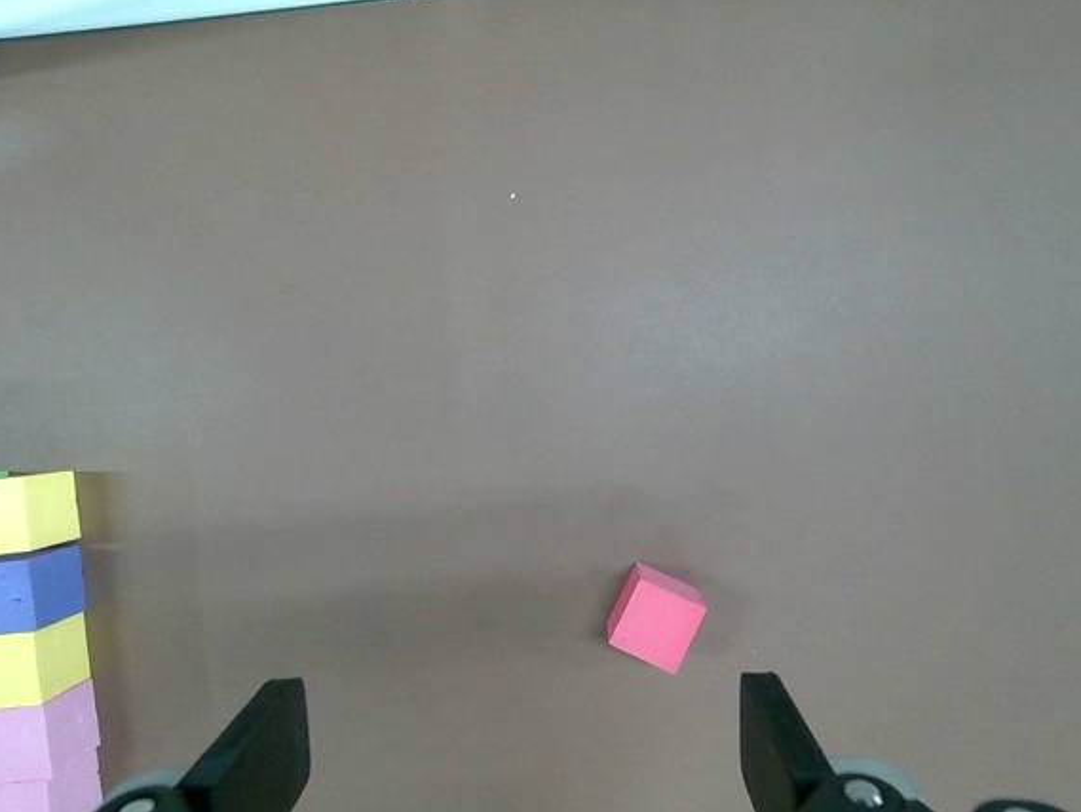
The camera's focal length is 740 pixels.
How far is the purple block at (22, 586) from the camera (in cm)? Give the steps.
Real size ≈ 6.2 cm
Opposite edges: (17, 557), (31, 629)
Apparent size = √((31 − 17)² + (629 − 557)²) = 73 px
Distance = focal length × real size ÷ apparent size = 740 × 6.2 ÷ 73 = 62.8 cm
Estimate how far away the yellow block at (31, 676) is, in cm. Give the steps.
Real size ≈ 6.1 cm
Opposite edges: (22, 633), (37, 704)
Apparent size = √((37 − 22)² + (704 − 633)²) = 73 px
Distance = focal length × real size ÷ apparent size = 740 × 6.1 ÷ 73 = 61.8 cm
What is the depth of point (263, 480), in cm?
65.5
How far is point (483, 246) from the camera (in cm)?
63.7
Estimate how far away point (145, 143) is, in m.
0.648
